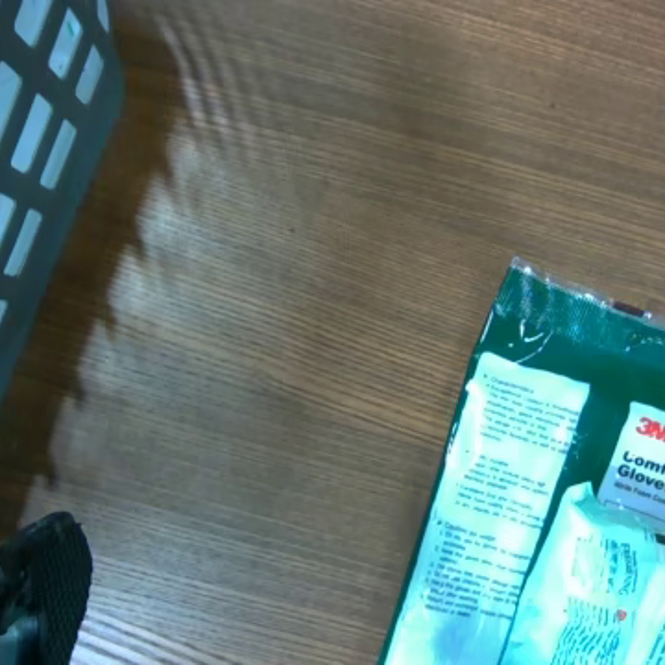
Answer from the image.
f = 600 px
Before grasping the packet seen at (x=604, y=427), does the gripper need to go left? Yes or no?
No.
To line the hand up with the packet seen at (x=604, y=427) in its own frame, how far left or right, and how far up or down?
Right 9.2 cm; down 8.5 cm.
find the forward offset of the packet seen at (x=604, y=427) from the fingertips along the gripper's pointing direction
15.4 cm.
